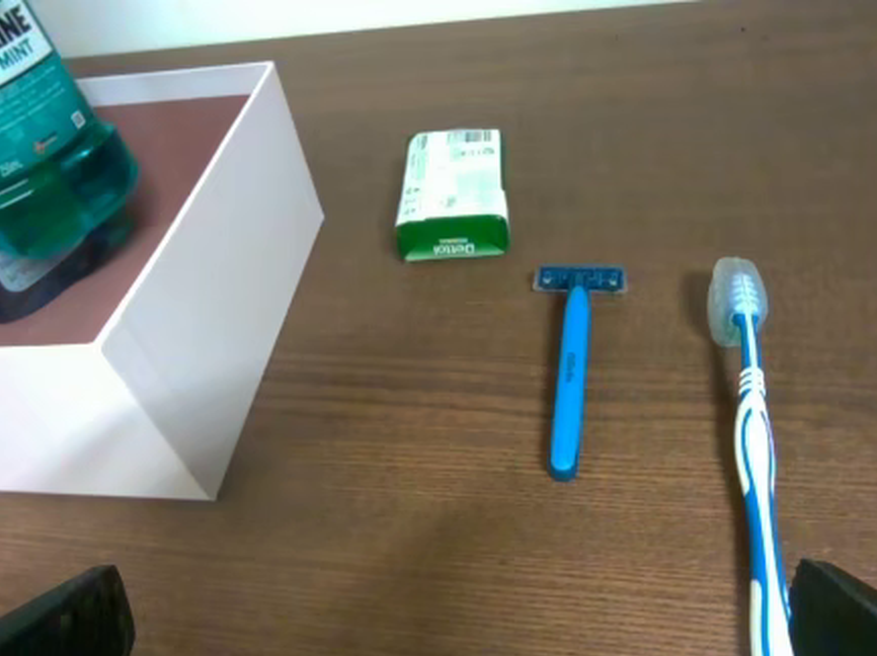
1. Does the TCP fall short of the blue razor seen at (574,280) after 13cm along its heading?
Yep.
2. if the hand moves 10cm straight ahead, does it still fall short of the blue-and-white toothbrush seen at (740,304)
Yep.
3. How much further along its pointing direction must the tool tip go to reach the level of the box seen at (88,397)?
11.7cm.
4. Must the jaws be moved left so they line up with the blue-and-white toothbrush seen at (740,304)?
Nope.
5. is the gripper right of the blue razor seen at (574,280)
Nope.
6. What side-to-side motion aligns the claw with the box seen at (88,397)?
Left 11.7cm.
